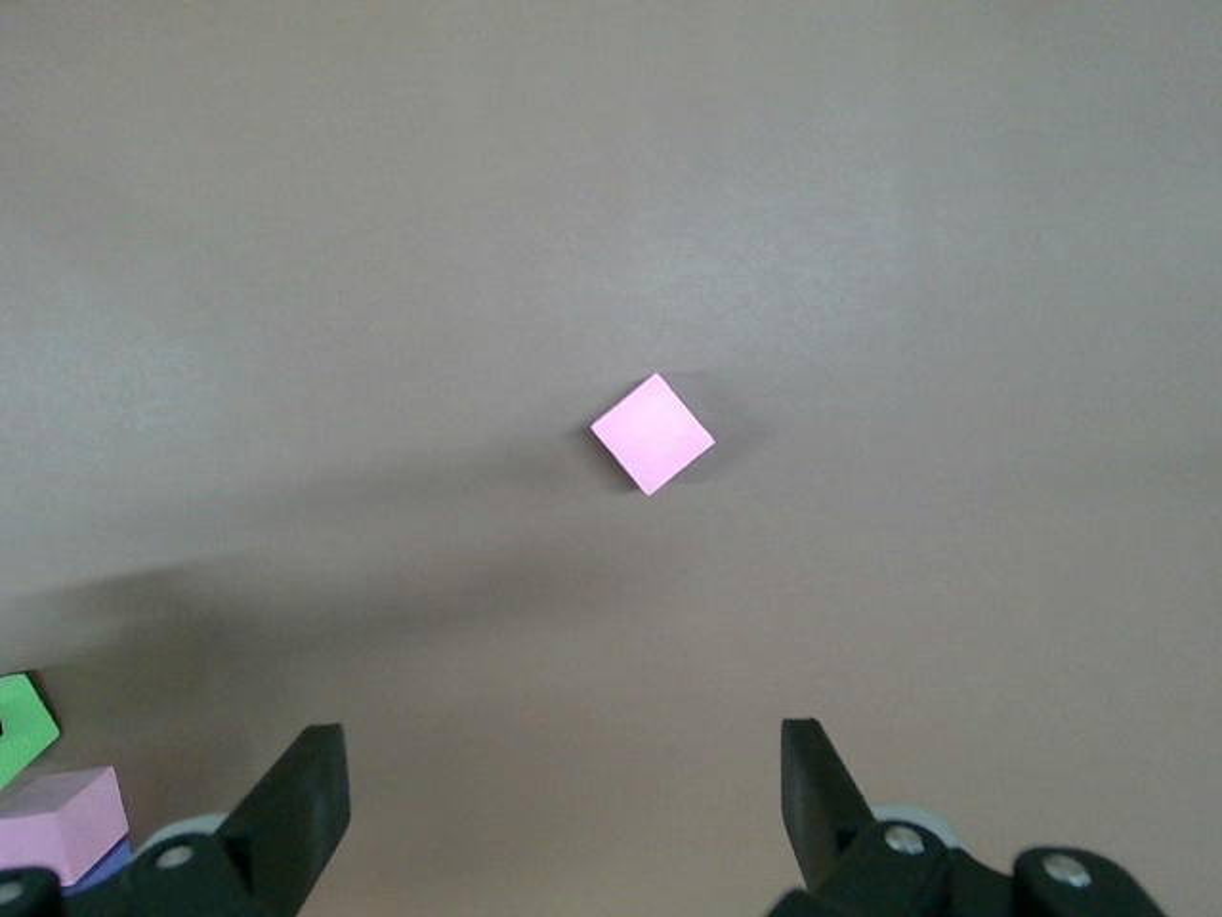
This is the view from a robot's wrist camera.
Suppose a detector swapped the horizontal pixel positions of the pink matte cube @ (x=652, y=430) and the pink block @ (x=65, y=820), with x growing rightward. Would the x-value it gives the pink block @ (x=65, y=820) be too large or too small?
=> Too large
If the pink matte cube @ (x=652, y=430) and the pink block @ (x=65, y=820) traded places, would the pink matte cube @ (x=652, y=430) then be on the left or right of the pink block @ (x=65, y=820) in the photo?
=> Left
Ranked by vertical place in the image, with rank 1 nearest the top edge, which of the pink block @ (x=65, y=820) or the pink matte cube @ (x=652, y=430) has the higher-numbered rank?
=> The pink block
